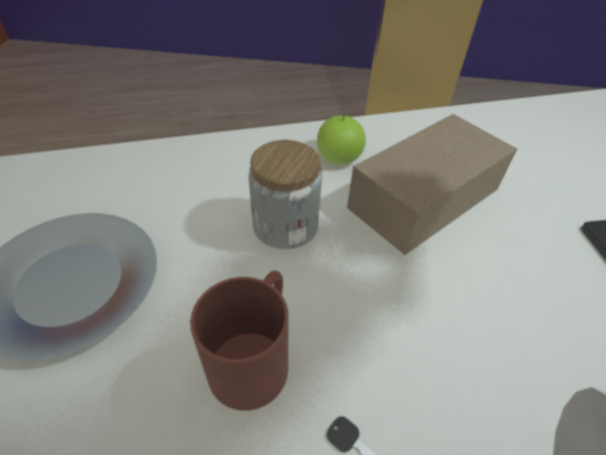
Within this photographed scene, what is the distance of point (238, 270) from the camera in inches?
19.74

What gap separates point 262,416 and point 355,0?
255.0 cm

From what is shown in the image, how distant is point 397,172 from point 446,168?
0.06m

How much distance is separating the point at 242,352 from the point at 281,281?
3.35 inches

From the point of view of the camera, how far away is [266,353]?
324 mm

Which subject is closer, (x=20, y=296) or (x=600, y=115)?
(x=20, y=296)

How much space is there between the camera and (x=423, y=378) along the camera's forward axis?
0.42 m

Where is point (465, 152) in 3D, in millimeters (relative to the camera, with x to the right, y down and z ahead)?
(213, -97, 549)

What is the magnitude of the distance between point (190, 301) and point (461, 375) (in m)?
0.30

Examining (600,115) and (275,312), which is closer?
(275,312)

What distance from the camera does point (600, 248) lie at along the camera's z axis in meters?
0.53

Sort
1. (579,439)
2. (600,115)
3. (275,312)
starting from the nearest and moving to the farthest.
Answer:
(579,439)
(275,312)
(600,115)

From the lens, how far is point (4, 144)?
2078 millimetres

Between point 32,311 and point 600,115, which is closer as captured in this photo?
point 32,311

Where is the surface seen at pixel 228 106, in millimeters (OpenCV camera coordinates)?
(-418, -681, 2368)

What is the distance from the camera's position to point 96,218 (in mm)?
533

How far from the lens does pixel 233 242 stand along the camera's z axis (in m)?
0.53

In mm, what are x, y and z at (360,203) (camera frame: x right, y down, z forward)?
(75, -31, 548)

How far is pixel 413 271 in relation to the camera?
508 mm

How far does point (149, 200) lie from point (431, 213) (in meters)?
0.37

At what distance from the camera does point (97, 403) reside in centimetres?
39.2

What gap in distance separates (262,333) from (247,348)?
2.2cm

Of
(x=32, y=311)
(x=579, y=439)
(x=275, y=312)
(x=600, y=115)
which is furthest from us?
(x=600, y=115)
